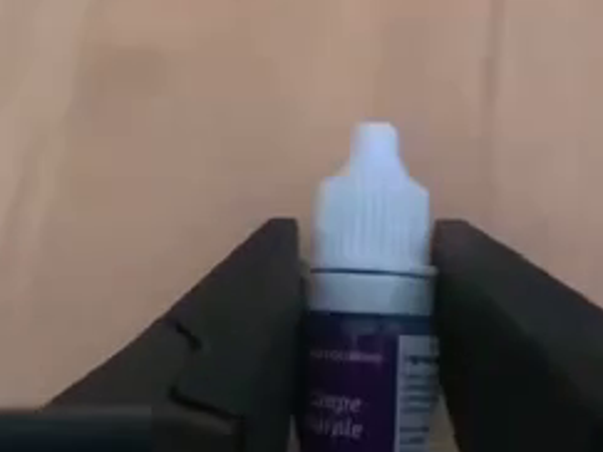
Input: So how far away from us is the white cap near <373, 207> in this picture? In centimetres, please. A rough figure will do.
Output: About 10cm
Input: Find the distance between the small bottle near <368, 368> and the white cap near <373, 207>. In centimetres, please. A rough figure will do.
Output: About 2cm
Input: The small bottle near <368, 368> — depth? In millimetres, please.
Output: About 90mm
